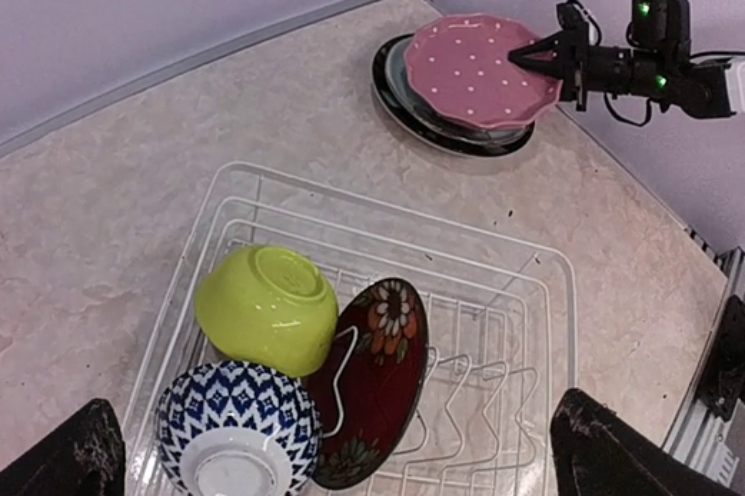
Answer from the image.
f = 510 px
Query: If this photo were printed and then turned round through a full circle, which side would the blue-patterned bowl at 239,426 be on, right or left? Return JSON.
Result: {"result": "left"}
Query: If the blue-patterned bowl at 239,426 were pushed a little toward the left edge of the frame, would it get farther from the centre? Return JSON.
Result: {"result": "yes"}
